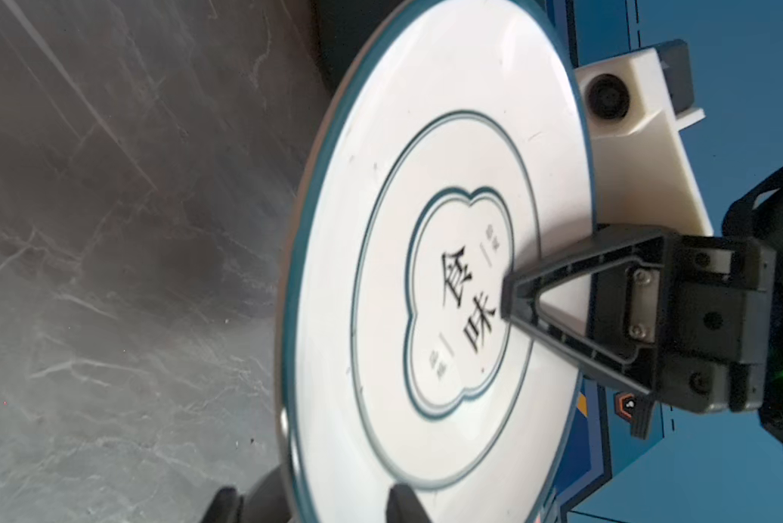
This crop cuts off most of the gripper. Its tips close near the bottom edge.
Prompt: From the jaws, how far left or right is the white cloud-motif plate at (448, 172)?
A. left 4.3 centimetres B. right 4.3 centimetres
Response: B.

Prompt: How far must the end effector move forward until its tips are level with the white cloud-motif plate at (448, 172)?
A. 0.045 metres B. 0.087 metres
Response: B.

